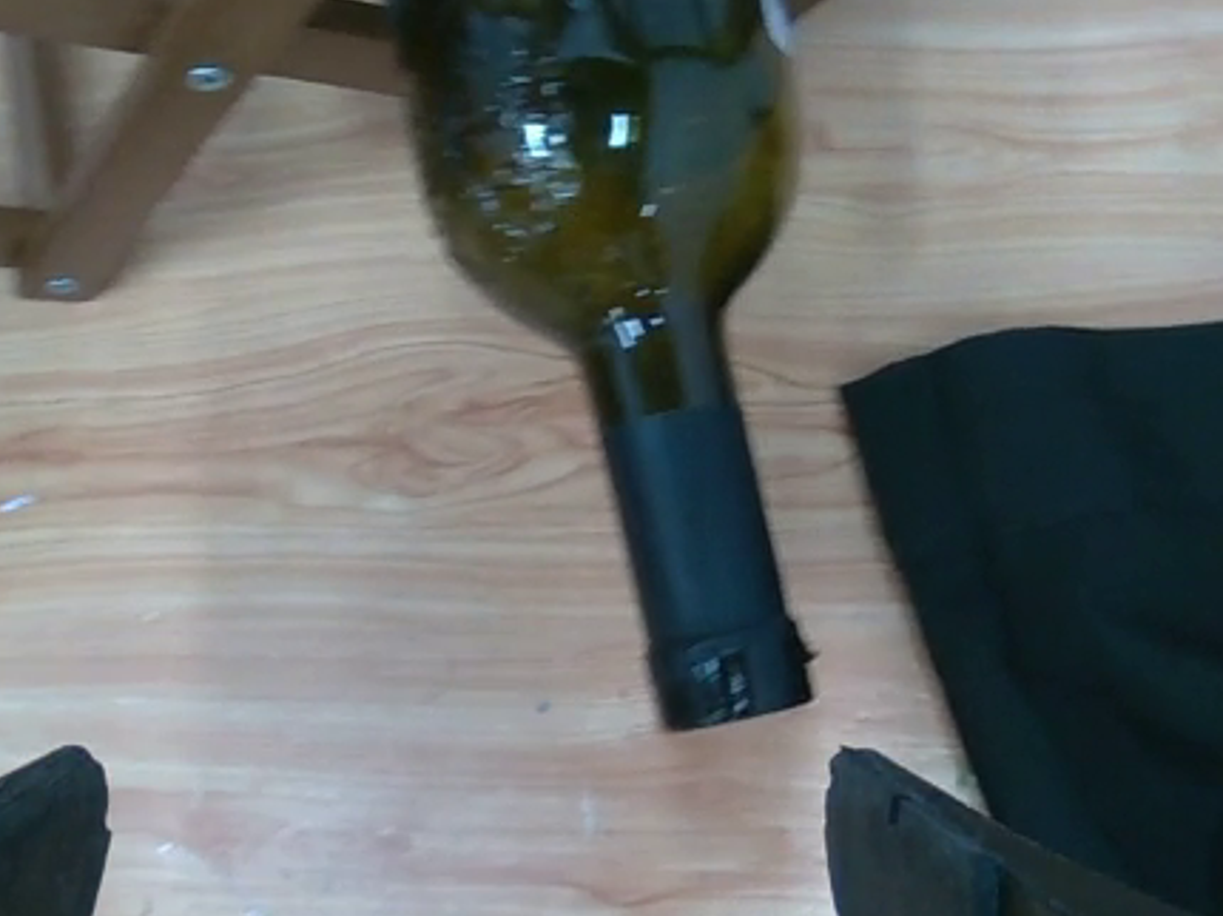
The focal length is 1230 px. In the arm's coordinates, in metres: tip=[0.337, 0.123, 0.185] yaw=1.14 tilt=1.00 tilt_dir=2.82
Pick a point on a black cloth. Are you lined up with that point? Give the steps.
Black cloth: at (1147, 510)
Where the gripper would land if lowered straight down: (605, 775)
Gap right in the image ~ 0.125 m
Gap up in the image ~ 0.059 m
Image right, in the arm's axes = (cos(yaw), sin(yaw)) = (cos(1.14), sin(1.14)) = (0.418, 0.909)
Image up, in the arm's axes = (-sin(yaw), cos(yaw)) = (-0.909, 0.418)
Move = gap right * image right + gap up * image up = 0.125 * (0.418, 0.909) + 0.059 * (-0.909, 0.418) = (-0.001, 0.138) m
Goal = tip + move = (0.337, 0.123) + (-0.001, 0.138) = (0.336, 0.261) m
Distance to move = sqrt((-0.001)**2 + 0.138**2) = 0.138 m
Lined up (within 0.02 m)? 0.138 >= 0.02, so no
